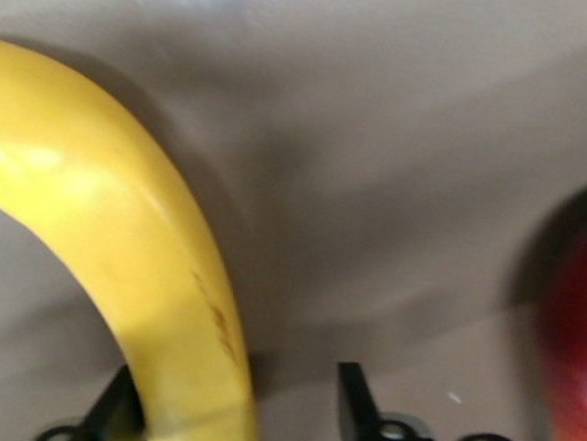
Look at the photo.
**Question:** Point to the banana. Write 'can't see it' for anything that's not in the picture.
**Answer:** (106, 234)

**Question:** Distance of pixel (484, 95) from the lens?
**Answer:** approx. 14.8 cm

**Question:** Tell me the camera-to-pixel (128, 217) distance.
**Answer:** approx. 11.7 cm

